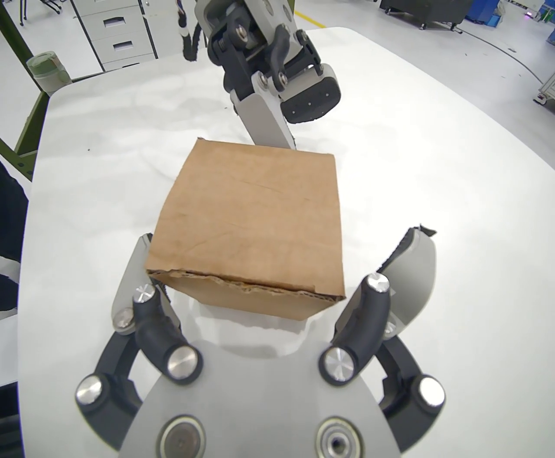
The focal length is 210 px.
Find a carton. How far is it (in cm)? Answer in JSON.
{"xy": [255, 209], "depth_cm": 9.3}
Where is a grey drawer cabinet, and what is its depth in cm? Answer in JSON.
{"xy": [118, 31], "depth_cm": 120.4}
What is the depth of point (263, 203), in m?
0.095
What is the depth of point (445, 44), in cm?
215.0
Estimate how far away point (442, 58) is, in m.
1.910
